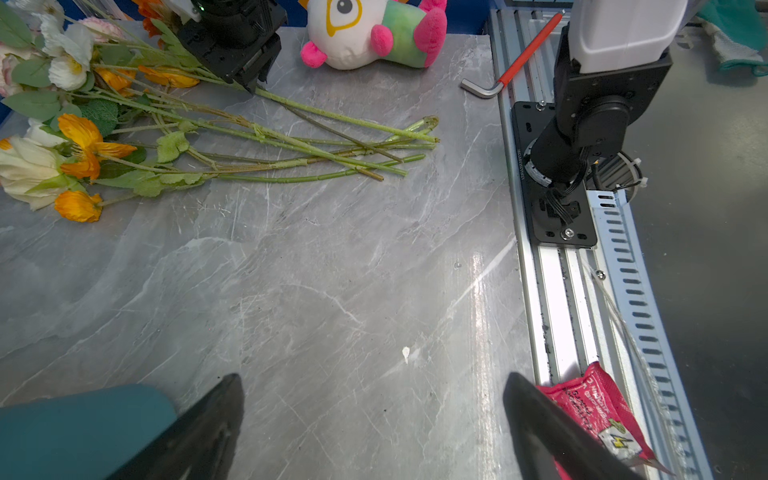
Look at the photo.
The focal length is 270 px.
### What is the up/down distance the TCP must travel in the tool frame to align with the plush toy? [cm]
Up by 15.1 centimeters.

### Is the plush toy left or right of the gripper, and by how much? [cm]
Left by 1.1 centimeters.

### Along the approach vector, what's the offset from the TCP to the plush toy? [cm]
Around 36.5 centimeters.

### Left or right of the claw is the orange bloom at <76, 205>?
Left.

